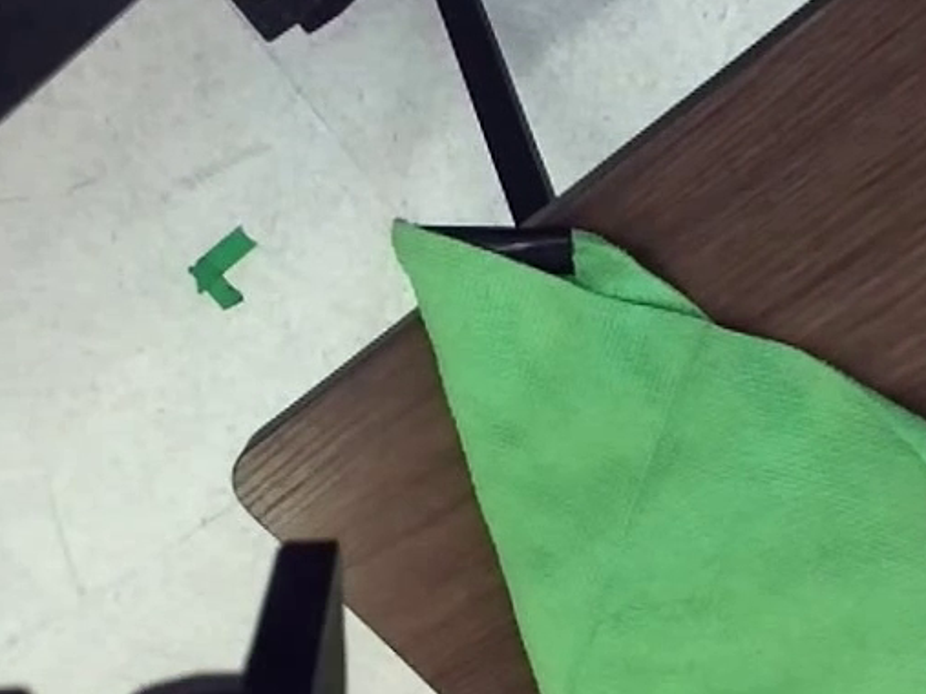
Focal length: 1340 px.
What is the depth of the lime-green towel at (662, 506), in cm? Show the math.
Real size ≈ 14.3 cm
Opposite edges: (500, 561), (923, 420)
Size in the image = √((923 - 500)² + (561 - 420)²) = 446 px
Depth = focal length × real size / size in the image = 1340 × 14.3 / 446 = 43.0 cm
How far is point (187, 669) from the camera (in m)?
1.57
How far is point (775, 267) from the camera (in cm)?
39.3
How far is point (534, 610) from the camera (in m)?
0.46
